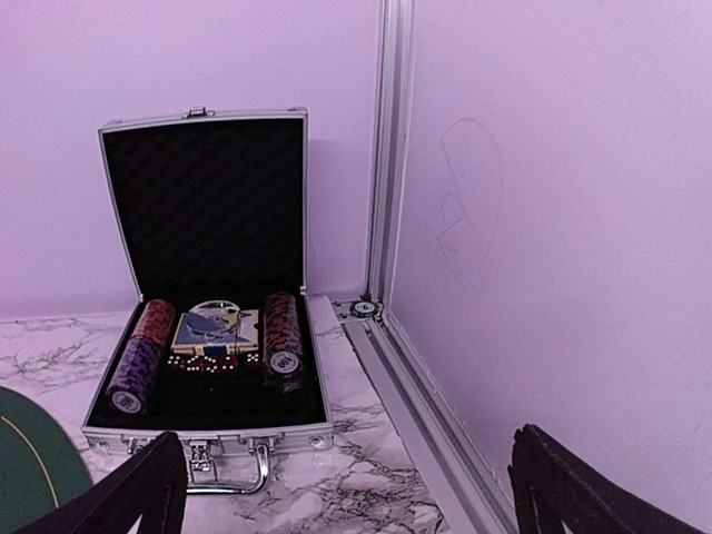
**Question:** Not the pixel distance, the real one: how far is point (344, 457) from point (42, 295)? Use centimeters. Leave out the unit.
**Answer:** 44.6

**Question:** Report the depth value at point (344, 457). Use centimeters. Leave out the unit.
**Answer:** 27.7

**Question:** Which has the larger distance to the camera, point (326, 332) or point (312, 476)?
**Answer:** point (326, 332)

